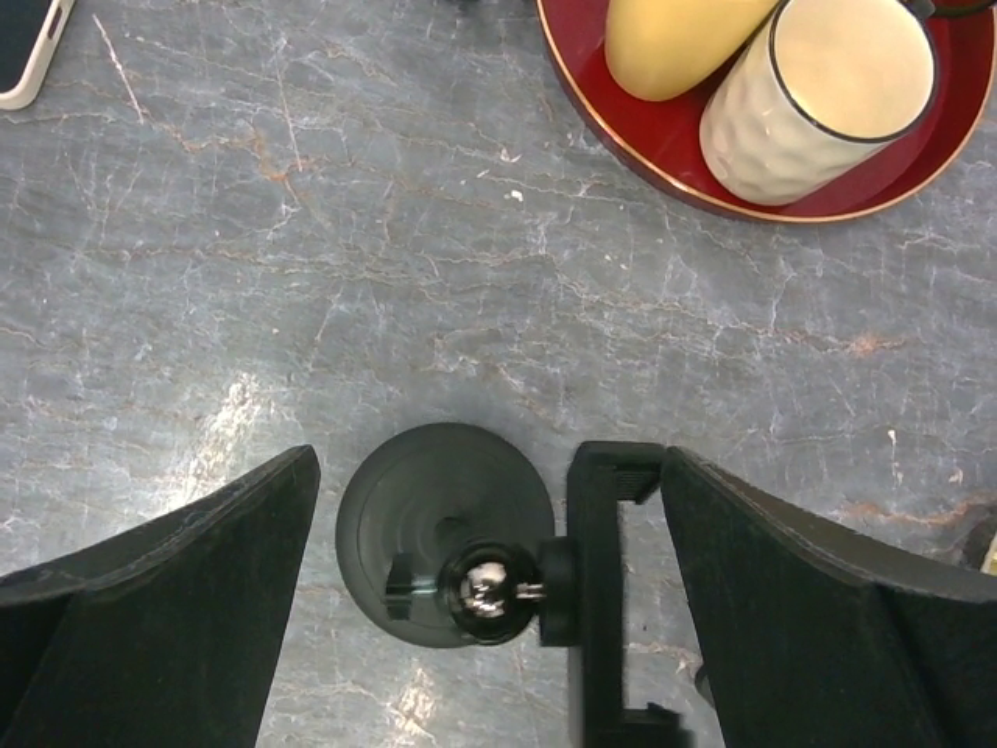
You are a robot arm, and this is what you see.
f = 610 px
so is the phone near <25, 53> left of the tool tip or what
Yes.
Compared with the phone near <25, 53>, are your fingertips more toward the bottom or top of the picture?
Bottom.
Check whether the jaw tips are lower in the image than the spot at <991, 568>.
No.
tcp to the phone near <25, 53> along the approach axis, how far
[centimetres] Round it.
26 cm.
